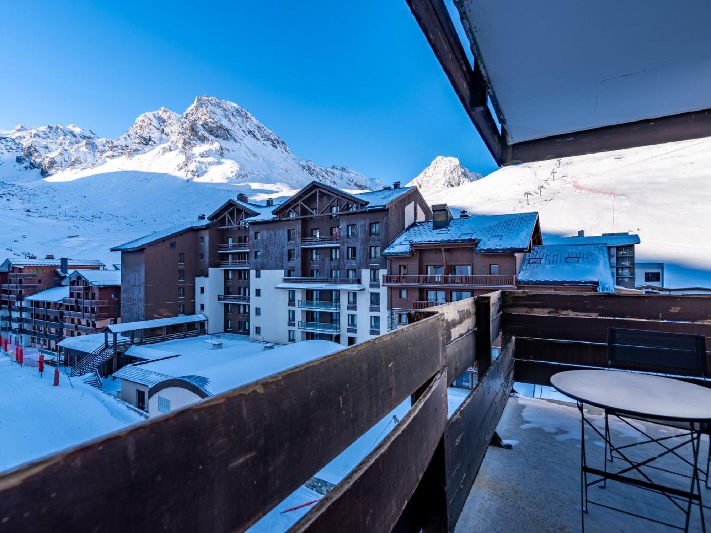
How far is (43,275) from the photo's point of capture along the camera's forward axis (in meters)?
34.4

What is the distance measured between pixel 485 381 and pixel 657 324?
9.61 ft

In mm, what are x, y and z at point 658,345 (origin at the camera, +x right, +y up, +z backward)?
(3170, -830, -3428)

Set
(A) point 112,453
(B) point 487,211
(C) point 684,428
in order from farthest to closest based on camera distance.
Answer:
1. (B) point 487,211
2. (C) point 684,428
3. (A) point 112,453

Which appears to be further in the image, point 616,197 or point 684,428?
point 616,197

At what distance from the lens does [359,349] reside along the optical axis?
1.22 metres

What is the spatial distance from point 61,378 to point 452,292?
2545cm

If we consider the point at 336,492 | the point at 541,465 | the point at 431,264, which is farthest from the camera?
the point at 431,264

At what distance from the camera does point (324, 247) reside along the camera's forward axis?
81.8ft

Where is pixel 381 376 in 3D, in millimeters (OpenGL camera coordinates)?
(106, -449, -1333)

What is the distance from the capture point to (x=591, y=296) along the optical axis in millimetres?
4320

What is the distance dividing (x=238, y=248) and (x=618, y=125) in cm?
2956

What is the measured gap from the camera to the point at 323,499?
95 cm

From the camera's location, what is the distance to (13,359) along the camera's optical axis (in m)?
26.5

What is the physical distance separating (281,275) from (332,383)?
2582 cm

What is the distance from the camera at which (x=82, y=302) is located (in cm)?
2780

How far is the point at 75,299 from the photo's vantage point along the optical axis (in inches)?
1116

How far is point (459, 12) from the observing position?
2.03m

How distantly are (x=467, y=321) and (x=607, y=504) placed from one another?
6.07 ft

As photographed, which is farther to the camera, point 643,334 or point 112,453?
point 643,334

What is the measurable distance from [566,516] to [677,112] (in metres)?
3.95

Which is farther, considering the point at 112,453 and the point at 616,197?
the point at 616,197

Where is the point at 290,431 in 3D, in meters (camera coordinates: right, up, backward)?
(-0.18, -0.45, -0.89)
